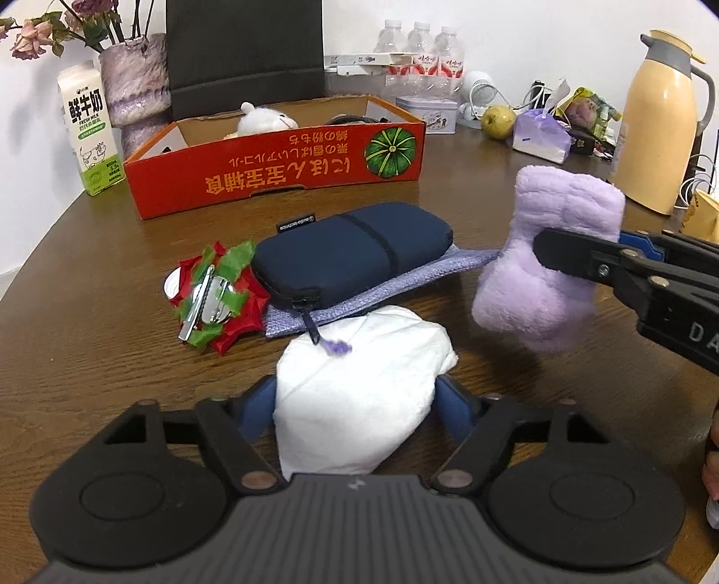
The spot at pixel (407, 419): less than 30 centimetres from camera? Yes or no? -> yes
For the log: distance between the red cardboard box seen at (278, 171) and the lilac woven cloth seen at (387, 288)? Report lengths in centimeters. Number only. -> 20.1
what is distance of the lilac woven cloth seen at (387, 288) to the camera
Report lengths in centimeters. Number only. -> 19.8
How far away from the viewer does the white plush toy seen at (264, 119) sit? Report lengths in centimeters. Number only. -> 28.7
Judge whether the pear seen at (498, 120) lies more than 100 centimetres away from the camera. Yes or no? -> no
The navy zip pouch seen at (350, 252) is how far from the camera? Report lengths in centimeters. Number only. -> 19.3
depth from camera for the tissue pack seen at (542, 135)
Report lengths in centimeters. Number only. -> 46.3
